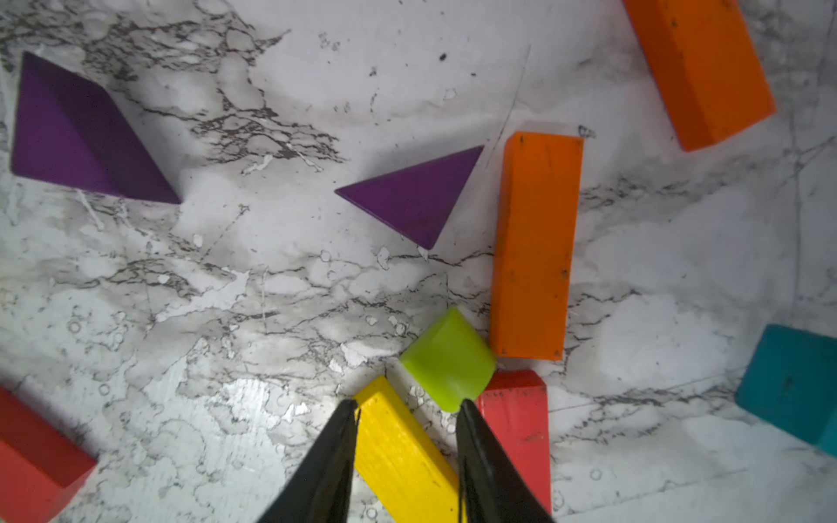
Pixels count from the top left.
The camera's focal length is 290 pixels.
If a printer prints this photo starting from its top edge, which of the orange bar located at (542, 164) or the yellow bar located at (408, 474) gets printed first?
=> the orange bar
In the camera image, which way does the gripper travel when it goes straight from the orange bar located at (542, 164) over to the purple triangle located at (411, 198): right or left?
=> left
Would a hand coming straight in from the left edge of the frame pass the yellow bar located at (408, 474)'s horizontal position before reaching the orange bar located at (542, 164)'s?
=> yes
